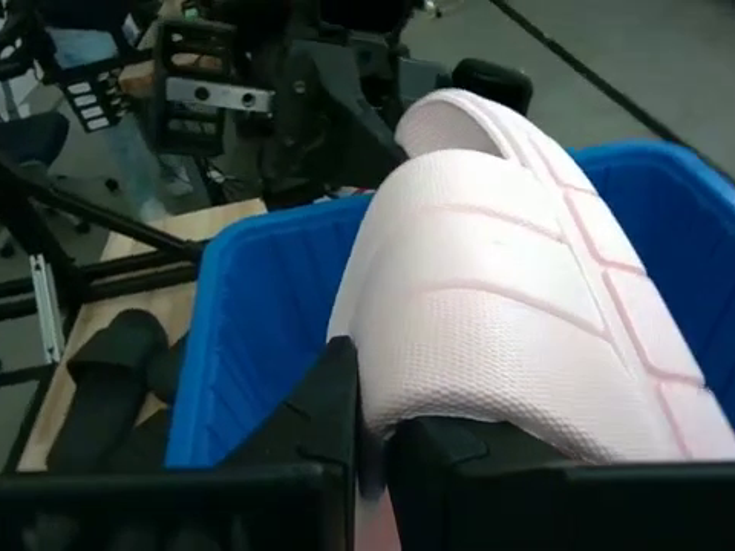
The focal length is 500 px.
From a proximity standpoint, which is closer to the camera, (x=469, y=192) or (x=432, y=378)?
(x=432, y=378)

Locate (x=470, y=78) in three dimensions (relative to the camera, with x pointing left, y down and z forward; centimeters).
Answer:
(-5.2, -9.9, 25.6)

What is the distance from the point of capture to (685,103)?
2464 millimetres

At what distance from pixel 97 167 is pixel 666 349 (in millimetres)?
3400

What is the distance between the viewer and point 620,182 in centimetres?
47.2

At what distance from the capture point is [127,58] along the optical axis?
5.230ft

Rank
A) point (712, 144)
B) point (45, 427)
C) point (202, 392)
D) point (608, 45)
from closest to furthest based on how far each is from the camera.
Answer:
point (202, 392) < point (45, 427) < point (712, 144) < point (608, 45)

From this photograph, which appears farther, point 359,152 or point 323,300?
point 323,300

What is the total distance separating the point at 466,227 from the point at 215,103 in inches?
6.09

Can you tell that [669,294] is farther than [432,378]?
Yes

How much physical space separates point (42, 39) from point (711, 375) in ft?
6.149

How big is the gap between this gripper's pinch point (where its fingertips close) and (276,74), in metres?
0.157

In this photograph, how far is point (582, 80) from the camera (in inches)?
110.05

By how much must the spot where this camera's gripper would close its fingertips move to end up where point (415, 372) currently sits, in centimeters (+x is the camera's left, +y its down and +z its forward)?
(-0.6, -0.3, -3.3)

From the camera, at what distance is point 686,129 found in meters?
2.306

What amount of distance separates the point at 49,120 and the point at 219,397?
2683 millimetres

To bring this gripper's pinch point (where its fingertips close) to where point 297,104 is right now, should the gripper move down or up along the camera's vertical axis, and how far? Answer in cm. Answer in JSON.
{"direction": "up", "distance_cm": 9.0}

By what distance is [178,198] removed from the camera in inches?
88.13

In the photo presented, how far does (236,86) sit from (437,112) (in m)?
0.098

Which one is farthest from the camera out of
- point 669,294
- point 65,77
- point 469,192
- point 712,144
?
point 712,144

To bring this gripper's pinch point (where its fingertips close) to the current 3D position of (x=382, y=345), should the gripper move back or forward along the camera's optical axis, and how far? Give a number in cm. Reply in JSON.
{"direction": "back", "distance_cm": 2.4}

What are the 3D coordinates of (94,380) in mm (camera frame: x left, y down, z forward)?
(332, 128, 579)

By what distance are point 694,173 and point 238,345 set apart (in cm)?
41.7

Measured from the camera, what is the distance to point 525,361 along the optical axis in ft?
0.248

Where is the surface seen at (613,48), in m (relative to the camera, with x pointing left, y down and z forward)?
(-1.430, -1.330, 3.013)

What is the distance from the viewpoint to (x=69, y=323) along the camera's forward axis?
2.339ft

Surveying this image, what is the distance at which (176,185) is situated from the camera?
220.9 centimetres
